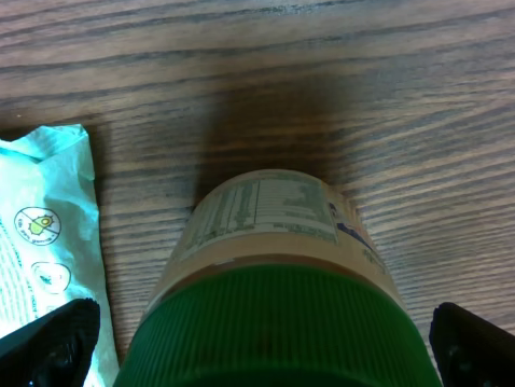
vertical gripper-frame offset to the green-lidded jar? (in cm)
up 3.1 centimeters
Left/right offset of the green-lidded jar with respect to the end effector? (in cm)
right 0.2 centimeters
